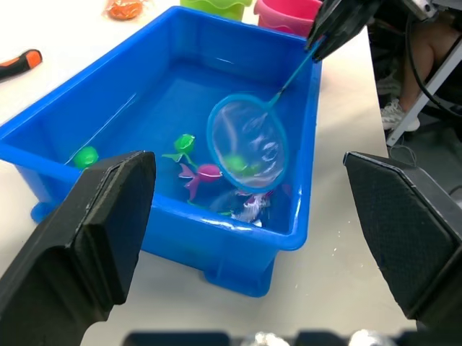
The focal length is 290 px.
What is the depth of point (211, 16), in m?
0.340
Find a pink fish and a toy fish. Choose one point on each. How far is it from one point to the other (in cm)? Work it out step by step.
Pink fish: at (209, 173), depth ≈ 24.3 cm
Toy fish: at (183, 144), depth ≈ 25.7 cm
Gap across the image ≈ 3.6 cm
Depth gap = 25.7 - 24.3 = 1.4 cm
Straight-line distance = √(gap across the image² + depth gap²) = √(3.6² + 1.4²) = 3.9 cm
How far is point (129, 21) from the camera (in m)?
0.483
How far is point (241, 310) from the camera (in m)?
0.202
